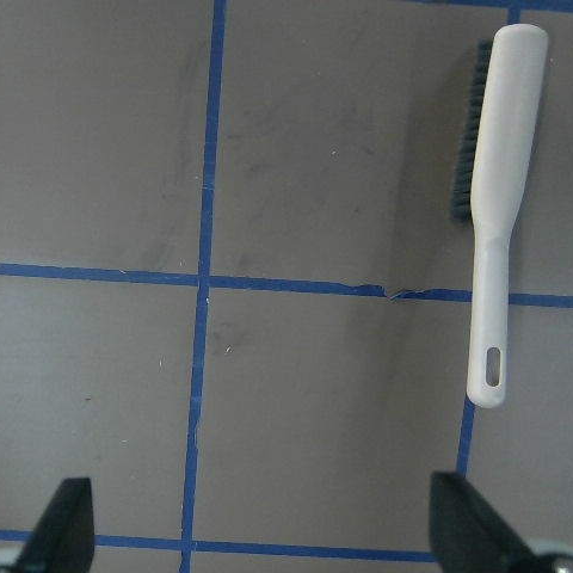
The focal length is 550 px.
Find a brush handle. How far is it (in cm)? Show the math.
Pixel: (518, 53)
Opposite edges: (474, 403), (520, 23)
Apparent span = sqrt((520 - 474)**2 + (403 - 23)**2) = 383 px
Real span ~ 26.9 cm
Distance = focal length * real span / apparent span = 550 * 26.9 / 383 = 38.6 cm
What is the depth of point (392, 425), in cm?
47.8
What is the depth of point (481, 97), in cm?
43.9
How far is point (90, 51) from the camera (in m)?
0.44
